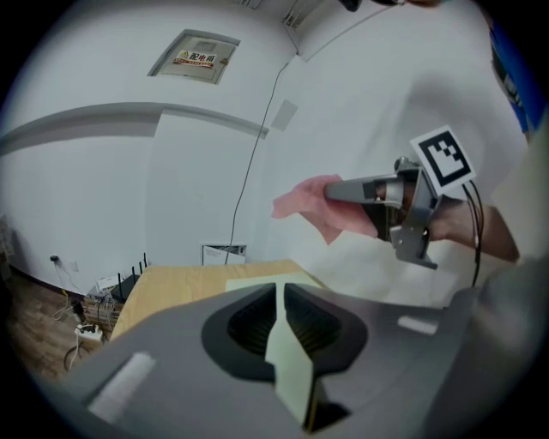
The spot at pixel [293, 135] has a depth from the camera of 27.2 inches.
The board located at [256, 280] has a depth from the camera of 12.6 inches.
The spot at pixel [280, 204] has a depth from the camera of 9.0 inches.
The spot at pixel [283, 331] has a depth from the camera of 7.3 inches.
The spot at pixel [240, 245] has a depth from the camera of 33.4 inches.
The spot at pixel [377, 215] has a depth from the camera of 6.2 inches.
